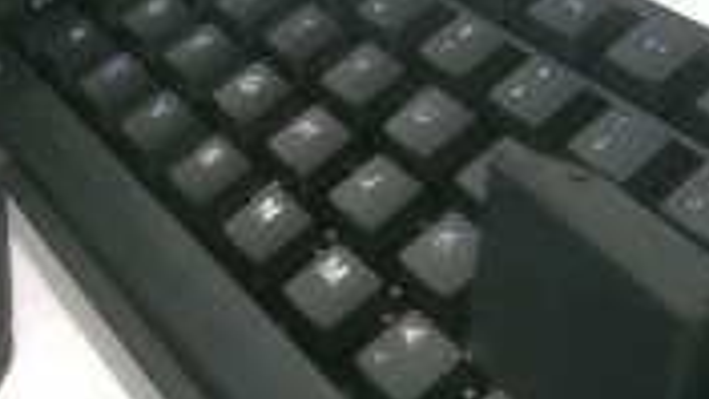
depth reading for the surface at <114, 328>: 17 centimeters
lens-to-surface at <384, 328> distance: 16 centimeters
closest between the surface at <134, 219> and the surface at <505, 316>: The surface at <505, 316>
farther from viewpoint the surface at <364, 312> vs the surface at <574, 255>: The surface at <364, 312>
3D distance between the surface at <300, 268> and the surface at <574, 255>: 9 centimeters
